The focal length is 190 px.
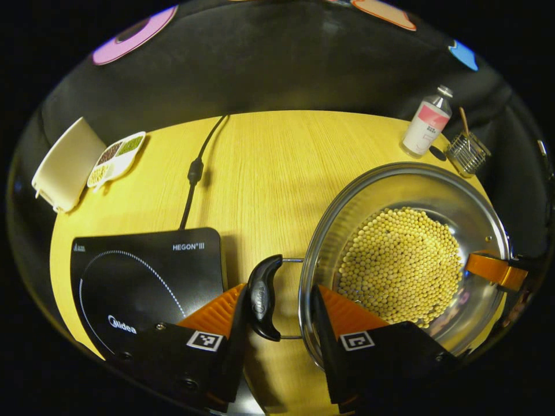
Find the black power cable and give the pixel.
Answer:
[195,170]

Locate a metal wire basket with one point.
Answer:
[467, 153]

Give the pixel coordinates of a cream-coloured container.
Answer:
(65, 164)

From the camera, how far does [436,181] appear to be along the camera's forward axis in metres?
0.149

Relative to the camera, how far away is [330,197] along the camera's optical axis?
0.791ft

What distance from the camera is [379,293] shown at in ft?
0.503

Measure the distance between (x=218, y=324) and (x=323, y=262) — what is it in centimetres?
11.3

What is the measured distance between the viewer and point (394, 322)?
132 millimetres

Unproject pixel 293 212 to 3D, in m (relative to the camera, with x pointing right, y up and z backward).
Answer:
(0.020, -0.006, -0.228)

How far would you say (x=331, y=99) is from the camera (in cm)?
33.9

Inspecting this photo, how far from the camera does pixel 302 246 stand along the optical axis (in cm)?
20.5

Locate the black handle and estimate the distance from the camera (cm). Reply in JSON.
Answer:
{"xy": [261, 297], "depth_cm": 12.5}

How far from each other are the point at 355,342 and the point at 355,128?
1.321 feet

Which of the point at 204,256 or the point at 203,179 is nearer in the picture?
the point at 204,256

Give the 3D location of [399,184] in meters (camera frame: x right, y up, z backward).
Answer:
(0.129, 0.030, -0.163)

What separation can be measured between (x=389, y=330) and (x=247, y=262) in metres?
0.160

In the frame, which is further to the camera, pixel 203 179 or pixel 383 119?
pixel 383 119

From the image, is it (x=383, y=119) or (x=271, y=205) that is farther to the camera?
(x=383, y=119)

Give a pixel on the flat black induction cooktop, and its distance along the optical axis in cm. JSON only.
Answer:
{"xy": [143, 271], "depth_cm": 13.6}

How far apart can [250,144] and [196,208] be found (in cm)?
15.6

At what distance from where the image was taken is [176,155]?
0.293 m

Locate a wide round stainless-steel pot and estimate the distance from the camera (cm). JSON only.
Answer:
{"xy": [432, 190], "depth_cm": 16.1}

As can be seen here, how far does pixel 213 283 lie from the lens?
0.136 m
